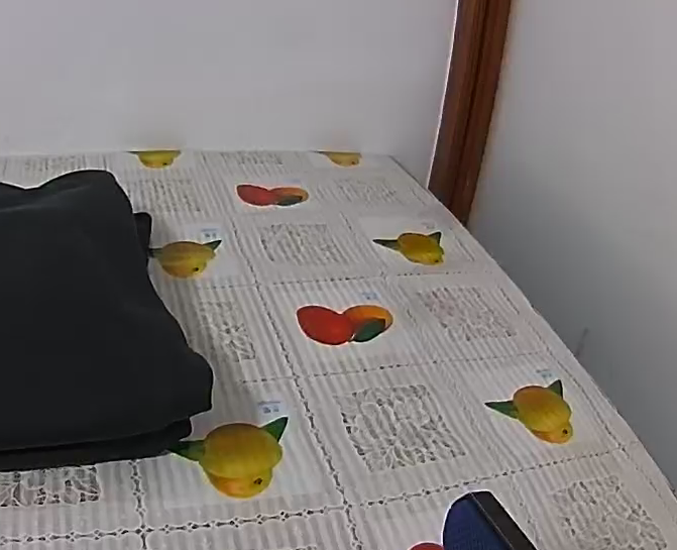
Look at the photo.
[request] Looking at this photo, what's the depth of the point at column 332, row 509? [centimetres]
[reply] About 37.2 cm.
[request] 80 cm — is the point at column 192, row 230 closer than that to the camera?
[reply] yes
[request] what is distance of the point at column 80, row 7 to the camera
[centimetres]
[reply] 63.8 cm, roughly.
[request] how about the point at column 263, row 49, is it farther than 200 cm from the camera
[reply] no
